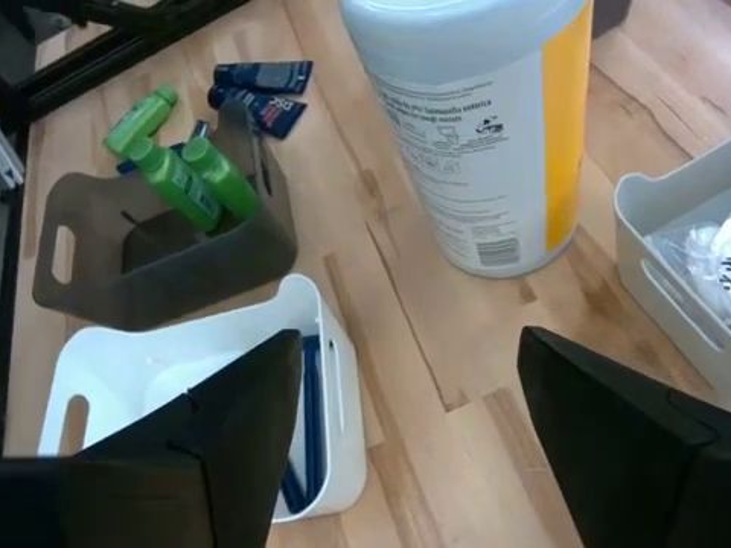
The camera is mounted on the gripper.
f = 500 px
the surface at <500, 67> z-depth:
19cm.
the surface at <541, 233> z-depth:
30cm.
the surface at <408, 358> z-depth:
35cm.
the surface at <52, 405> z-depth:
33cm.
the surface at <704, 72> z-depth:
37cm.
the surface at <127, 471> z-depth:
4cm.
